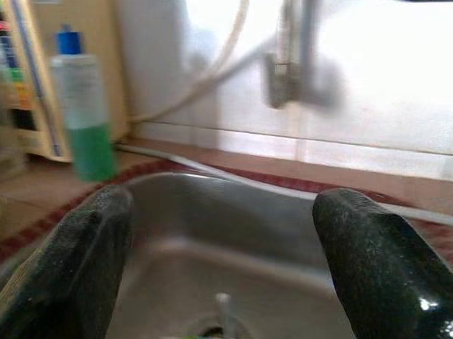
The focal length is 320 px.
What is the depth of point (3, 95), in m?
0.470
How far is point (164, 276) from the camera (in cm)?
50.4
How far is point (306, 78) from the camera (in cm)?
43.6
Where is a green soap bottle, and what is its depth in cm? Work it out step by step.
Position in the image: (76, 75)
Edge pixels: (66, 25), (100, 180)
Apparent size = √((100 - 66)² + (180 - 25)²) = 159 px
Actual size ≈ 20.3 cm
Distance from the camera = focal length × actual size / apparent size = 320 × 20.3 / 159 = 40.9 cm
